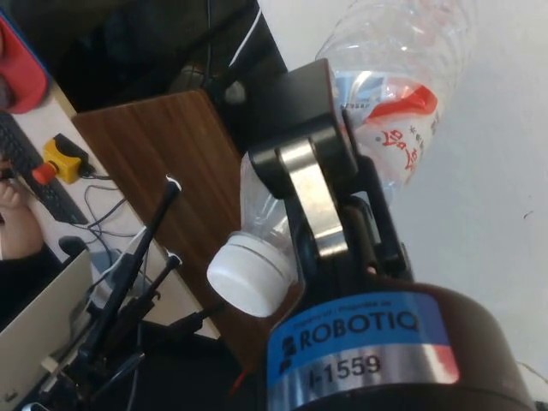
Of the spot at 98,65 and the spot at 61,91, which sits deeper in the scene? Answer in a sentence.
It's the spot at 98,65.
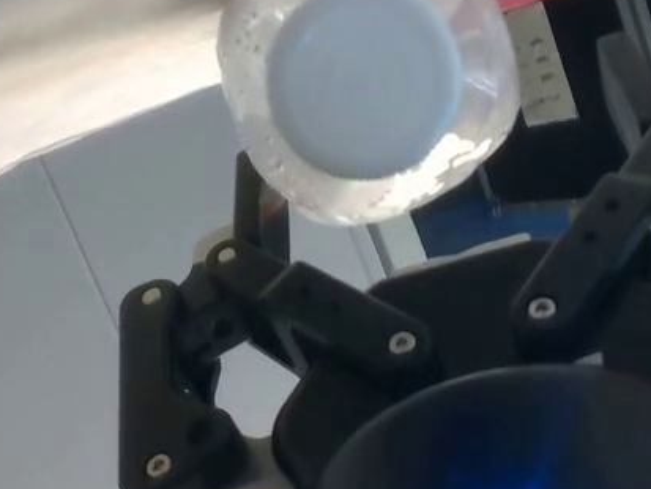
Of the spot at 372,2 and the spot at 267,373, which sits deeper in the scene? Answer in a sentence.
It's the spot at 267,373.
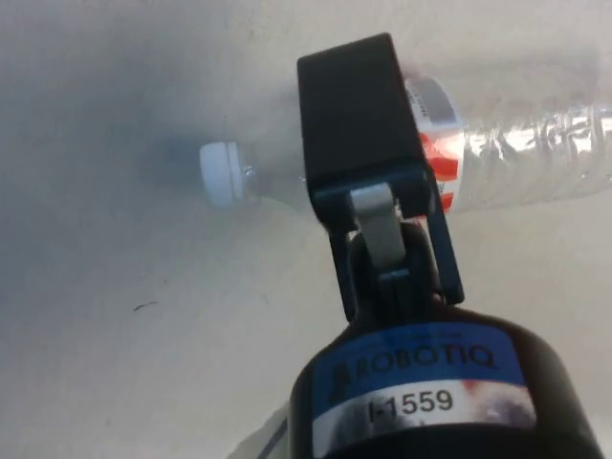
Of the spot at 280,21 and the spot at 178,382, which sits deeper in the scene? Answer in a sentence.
It's the spot at 178,382.
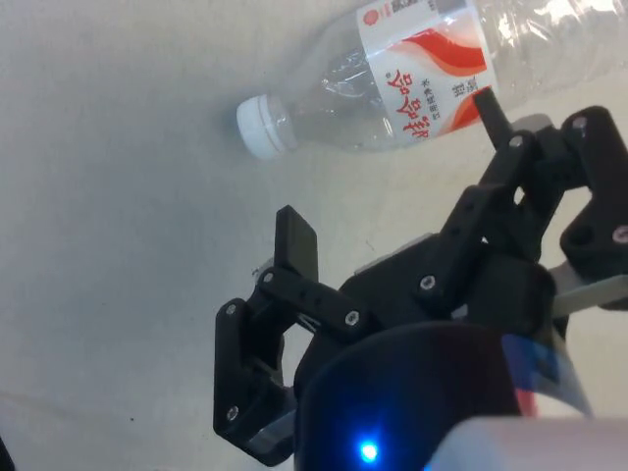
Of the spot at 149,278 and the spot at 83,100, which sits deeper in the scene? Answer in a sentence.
It's the spot at 149,278.
